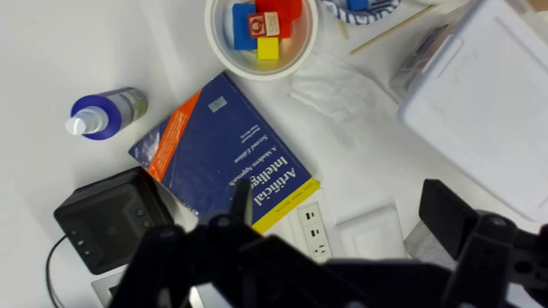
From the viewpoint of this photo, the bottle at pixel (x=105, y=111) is 13.8 inches away.
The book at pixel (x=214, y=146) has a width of 9.5 inches.
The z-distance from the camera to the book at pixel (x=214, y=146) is 18.9 inches.
